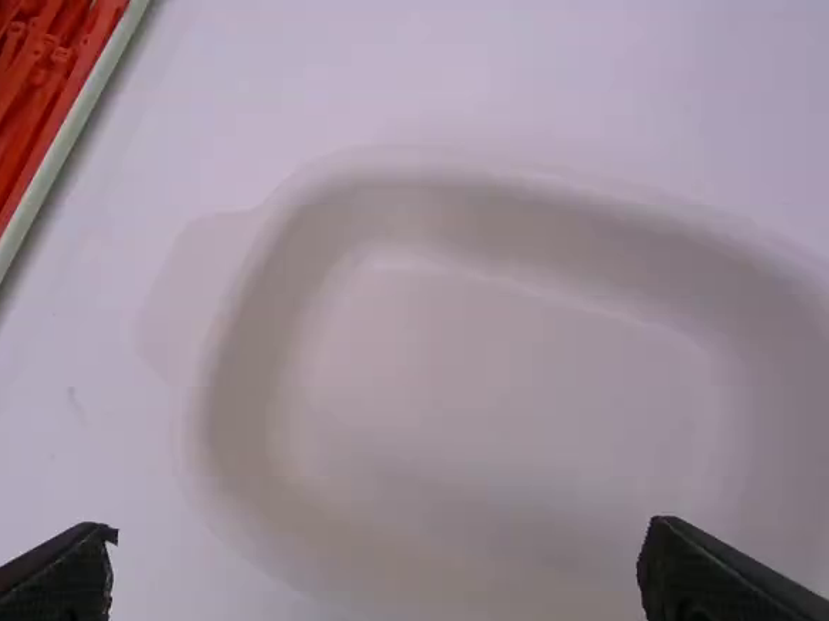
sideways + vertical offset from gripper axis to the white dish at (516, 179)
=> You'd move 46 mm to the right and 42 mm up.
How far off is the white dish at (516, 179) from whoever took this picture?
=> 186 mm.
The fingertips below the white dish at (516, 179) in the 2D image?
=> Yes.
